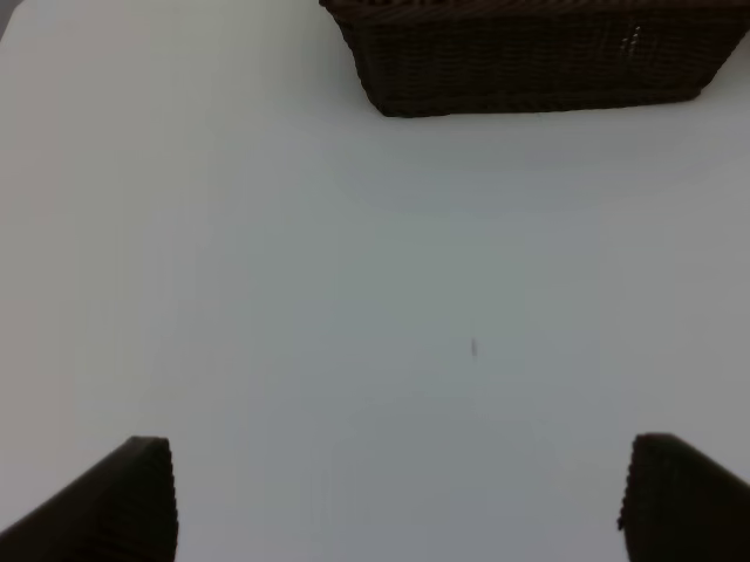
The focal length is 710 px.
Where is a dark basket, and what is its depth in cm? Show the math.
Position in the image: (527, 59)
Endpoints: (354, 59), (727, 59)
Apparent size = 727 - 354 = 373 px
Actual size ≈ 23.3 cm
Distance from the camera = focal length · actual size / apparent size = 710 · 23.3 / 373 = 44.4 cm
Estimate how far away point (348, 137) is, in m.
0.485
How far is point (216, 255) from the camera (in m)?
0.426
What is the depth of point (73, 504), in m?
0.088
